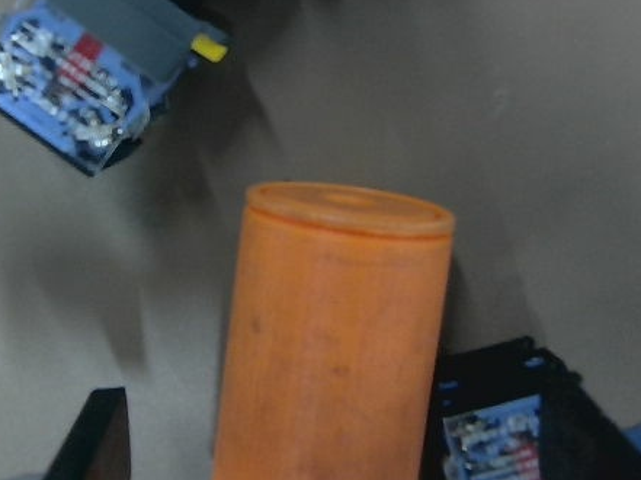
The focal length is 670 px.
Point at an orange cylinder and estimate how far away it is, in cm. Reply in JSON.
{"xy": [345, 265], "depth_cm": 12.9}
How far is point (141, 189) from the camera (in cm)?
16.8
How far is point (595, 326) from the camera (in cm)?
17.8
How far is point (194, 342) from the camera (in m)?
0.172
